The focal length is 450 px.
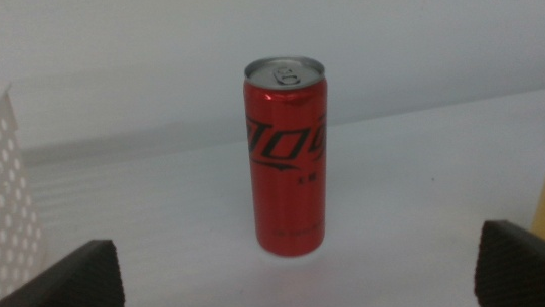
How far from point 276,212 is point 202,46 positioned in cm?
26.1

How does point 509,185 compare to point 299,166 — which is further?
point 509,185

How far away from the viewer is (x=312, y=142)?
301 mm

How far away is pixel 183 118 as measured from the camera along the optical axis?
0.553 metres

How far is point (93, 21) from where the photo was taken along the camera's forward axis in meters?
0.463

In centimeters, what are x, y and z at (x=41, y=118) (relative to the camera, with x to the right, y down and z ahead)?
(-25.3, -3.9, 50.8)

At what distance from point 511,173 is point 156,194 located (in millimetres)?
354

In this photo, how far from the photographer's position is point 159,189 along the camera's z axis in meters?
0.471

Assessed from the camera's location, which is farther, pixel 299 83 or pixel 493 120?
pixel 493 120

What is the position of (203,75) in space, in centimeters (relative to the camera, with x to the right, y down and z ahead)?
(-8.0, -9.0, 53.1)

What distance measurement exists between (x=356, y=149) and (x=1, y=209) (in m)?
0.346

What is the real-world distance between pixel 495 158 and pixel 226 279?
0.305 m

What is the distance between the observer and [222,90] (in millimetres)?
546

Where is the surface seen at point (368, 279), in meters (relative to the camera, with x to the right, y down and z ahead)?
(0.073, 0.096, 0.346)

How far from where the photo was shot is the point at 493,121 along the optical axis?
1.769 ft

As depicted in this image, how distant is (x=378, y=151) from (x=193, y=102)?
224mm

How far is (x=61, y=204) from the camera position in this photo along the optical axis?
46.0 cm

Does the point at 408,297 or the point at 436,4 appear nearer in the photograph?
the point at 408,297

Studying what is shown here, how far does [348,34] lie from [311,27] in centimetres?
4.9

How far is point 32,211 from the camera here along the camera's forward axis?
1.127ft

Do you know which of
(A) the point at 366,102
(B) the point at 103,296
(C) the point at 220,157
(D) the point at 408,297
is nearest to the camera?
(B) the point at 103,296

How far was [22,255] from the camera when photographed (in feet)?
1.037

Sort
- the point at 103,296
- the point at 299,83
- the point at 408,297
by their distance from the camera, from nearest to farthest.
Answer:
1. the point at 103,296
2. the point at 299,83
3. the point at 408,297
